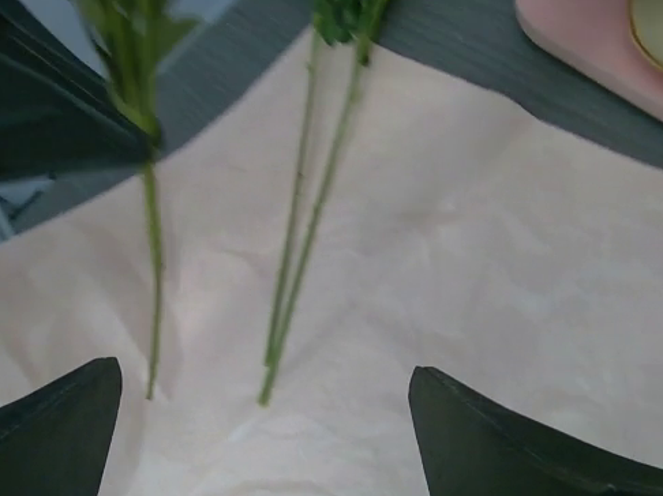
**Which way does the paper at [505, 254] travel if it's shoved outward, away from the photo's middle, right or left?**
right

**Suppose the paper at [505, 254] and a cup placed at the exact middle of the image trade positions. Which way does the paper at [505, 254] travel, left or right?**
left

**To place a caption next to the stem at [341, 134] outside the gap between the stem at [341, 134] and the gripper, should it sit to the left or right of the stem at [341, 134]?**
right

